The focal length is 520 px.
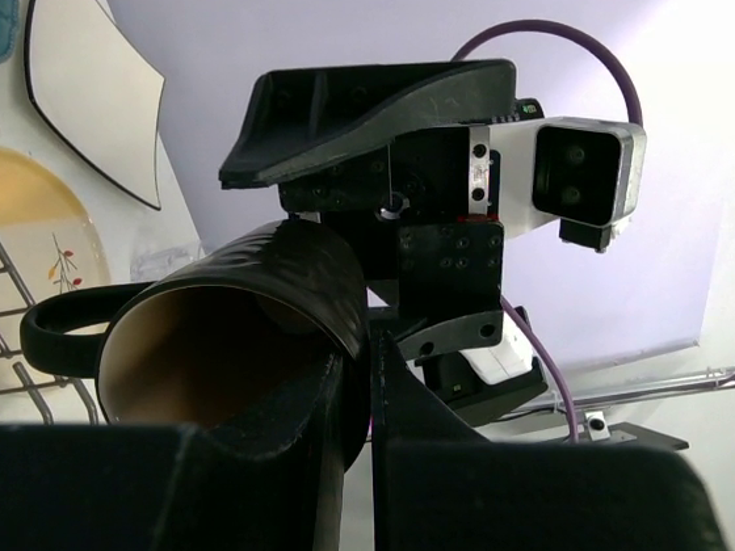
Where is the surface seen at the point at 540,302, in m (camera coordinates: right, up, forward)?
(0.318, -0.050, 0.936)

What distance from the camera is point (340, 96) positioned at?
0.653 ft

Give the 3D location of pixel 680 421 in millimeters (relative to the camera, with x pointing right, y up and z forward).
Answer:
(724, -339, 1155)

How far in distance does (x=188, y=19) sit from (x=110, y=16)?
9.9 cm

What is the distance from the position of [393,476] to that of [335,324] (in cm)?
8.9

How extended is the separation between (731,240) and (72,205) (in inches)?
39.58

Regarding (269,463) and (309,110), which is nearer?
(269,463)

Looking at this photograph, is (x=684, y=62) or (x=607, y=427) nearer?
(x=684, y=62)

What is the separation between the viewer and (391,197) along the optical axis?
0.226 m

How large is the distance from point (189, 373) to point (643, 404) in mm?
1203

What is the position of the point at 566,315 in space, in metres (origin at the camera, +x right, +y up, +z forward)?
(0.373, -0.075, 0.950)

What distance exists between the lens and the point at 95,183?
56.4 cm

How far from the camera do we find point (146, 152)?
0.663 metres

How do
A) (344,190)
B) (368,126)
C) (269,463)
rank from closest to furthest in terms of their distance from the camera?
(269,463)
(368,126)
(344,190)

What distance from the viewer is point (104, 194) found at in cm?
57.7

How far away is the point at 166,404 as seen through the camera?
0.486 ft

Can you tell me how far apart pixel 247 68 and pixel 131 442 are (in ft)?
2.577

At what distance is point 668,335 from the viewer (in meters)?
0.981

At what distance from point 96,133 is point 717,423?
1359mm

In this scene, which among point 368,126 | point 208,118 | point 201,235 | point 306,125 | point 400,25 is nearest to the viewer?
point 368,126

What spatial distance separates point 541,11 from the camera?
70.4cm

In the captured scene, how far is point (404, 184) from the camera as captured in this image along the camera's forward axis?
235 mm

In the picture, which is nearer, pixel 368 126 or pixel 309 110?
pixel 368 126
